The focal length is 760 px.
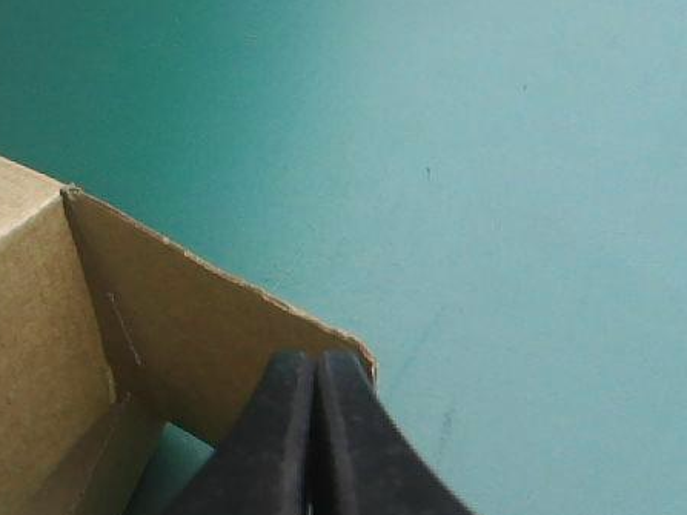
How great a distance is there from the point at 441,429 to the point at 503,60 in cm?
23.9

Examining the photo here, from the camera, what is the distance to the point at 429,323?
41.1cm

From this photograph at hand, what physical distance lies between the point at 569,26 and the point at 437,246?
0.613ft

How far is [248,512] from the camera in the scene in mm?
77

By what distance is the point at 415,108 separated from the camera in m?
0.469

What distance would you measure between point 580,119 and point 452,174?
90mm

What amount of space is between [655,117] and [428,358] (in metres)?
0.214

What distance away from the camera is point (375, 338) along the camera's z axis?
40.7 centimetres

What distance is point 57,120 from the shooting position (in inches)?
17.96

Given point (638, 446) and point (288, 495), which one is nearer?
point (288, 495)

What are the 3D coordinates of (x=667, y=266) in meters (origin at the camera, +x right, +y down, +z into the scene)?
(0.178, 0.004, 0.432)

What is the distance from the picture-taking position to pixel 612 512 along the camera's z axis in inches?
14.84

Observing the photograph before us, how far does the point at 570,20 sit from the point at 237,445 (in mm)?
477

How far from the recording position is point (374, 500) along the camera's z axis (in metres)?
0.080

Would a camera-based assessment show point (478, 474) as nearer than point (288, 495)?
No

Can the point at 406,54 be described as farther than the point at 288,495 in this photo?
Yes

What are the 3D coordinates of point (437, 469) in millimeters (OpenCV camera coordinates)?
(45, 102, 379)

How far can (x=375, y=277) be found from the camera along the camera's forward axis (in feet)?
1.382

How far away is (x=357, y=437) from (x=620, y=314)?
35.7cm

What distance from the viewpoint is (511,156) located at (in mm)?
458

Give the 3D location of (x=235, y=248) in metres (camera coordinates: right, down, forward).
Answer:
(-0.061, -0.005, 0.426)
